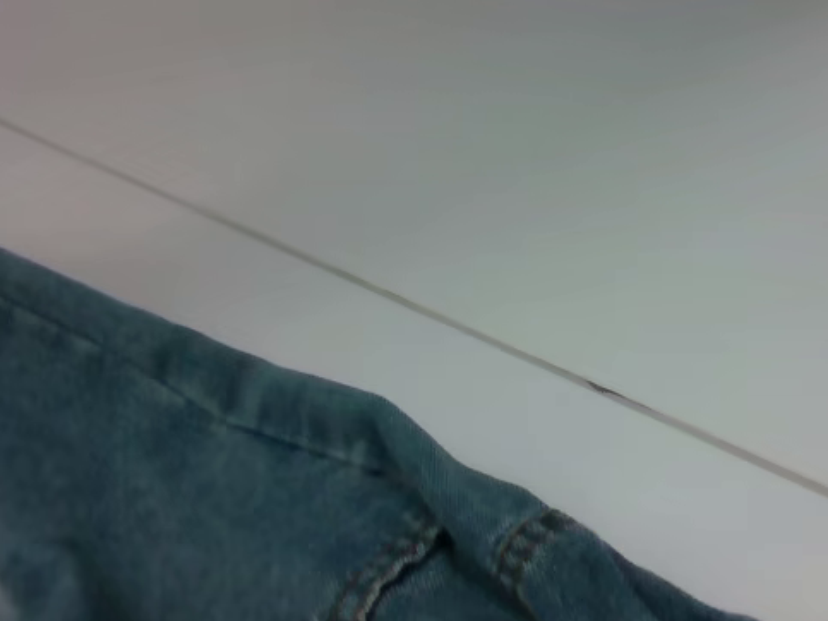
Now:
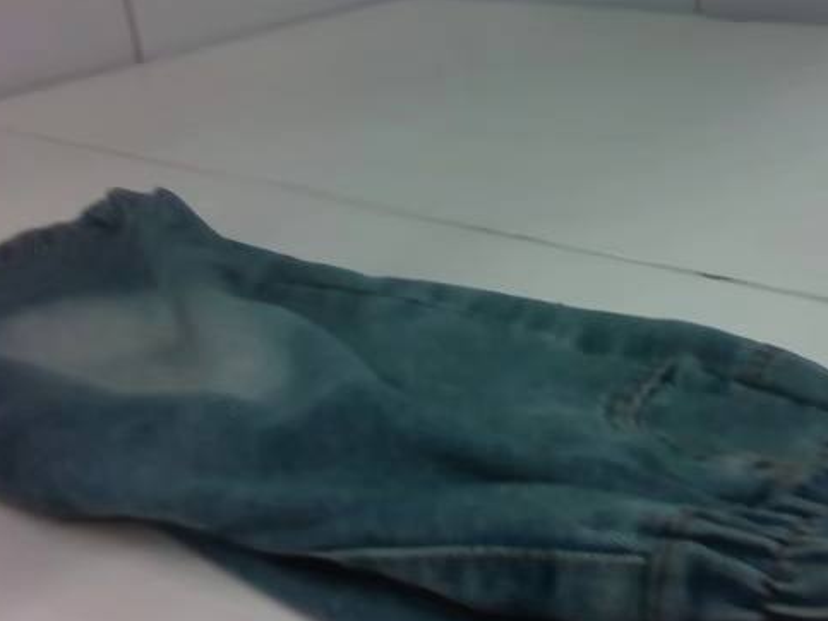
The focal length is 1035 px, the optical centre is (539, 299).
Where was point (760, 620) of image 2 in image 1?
out of view
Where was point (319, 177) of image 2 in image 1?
[167, 160]
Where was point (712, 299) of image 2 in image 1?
[595, 436]
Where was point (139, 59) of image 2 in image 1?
out of view
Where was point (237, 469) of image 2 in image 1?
out of view
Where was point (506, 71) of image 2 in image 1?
out of view
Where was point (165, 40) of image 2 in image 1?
out of view
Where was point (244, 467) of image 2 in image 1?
out of view
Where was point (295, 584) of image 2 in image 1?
out of view
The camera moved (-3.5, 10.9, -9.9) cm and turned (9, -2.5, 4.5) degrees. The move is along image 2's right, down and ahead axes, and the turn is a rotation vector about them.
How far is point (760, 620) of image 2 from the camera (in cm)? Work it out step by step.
In image 1: out of view, so can't triangulate
Estimated depth ~ 22.7 cm
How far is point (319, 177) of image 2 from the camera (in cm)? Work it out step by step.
In image 1: (167, 160)
Lens distortion: small
With the camera's turn undone = (167, 160) rotated by (-9, 2.5, -4.5) degrees = (216, 351)
Parallax in y = 351 - 177 = 174 px
Pixels from centre = 351 - 299 = 52 px
Depth = (focal length * move down - pixels from centre * move ahead) / parallax = (1035 * 10.9 - 52 * (-9.9)) / 174 = (11281.5 - (-514.8)) / 174 = 11796.3 / 174 = 67.8 cm
